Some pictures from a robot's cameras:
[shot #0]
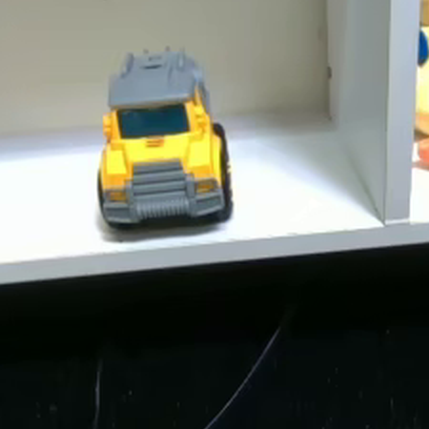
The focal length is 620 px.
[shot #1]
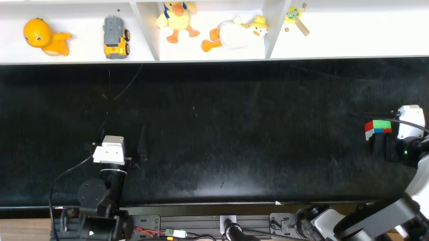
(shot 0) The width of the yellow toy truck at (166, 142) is 5.6 centimeters.
